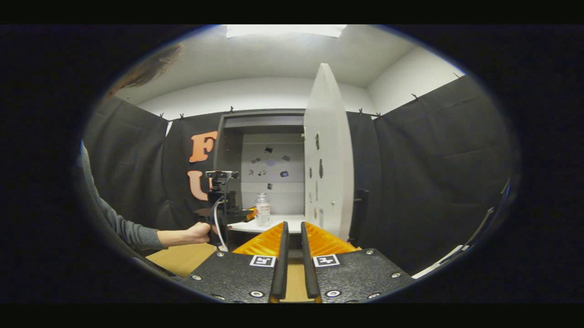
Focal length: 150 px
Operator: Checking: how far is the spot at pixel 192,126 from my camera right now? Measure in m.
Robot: About 1.103 m
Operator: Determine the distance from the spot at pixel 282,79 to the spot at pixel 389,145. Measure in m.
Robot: About 1.763 m
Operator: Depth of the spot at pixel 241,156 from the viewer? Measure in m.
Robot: About 0.942 m
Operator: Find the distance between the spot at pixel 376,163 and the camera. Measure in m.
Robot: About 1.207 m
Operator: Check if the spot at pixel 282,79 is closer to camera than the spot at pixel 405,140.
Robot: No
